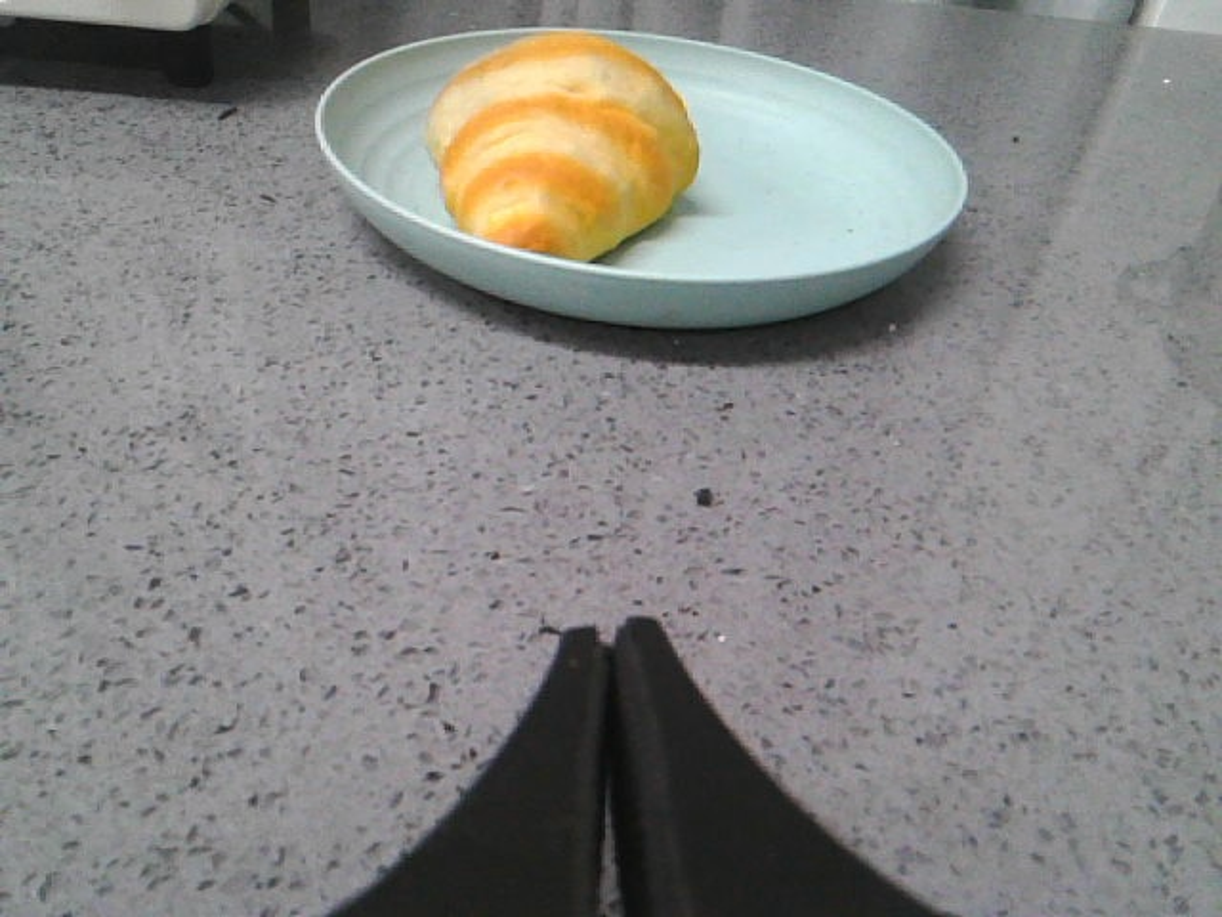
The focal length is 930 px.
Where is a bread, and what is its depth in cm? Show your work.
Location: (562, 142)
Endpoints: (446, 204), (673, 90)
Span in pixels = √((673 - 446)² + (204 - 90)²) = 254 px
Physical span ≈ 7.5 cm
Distance = focal length × physical span / span in pixels = 930 × 7.5 / 254 = 27.5 cm
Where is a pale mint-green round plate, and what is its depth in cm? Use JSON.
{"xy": [825, 190], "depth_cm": 33.0}
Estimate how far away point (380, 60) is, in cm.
32.2
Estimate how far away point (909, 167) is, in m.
0.32
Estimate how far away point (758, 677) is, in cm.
16.4
